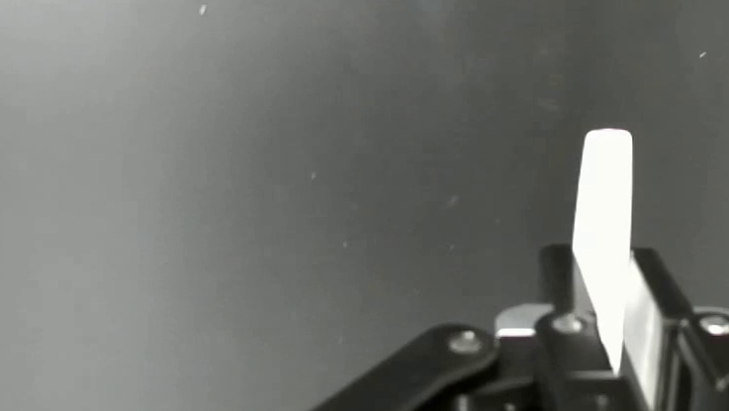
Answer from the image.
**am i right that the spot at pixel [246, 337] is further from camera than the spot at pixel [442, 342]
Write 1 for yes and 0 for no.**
1

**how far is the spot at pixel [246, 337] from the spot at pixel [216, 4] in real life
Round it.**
12 cm.

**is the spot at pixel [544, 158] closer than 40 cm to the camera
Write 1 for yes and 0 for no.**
1

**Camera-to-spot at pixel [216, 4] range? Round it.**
26 cm.

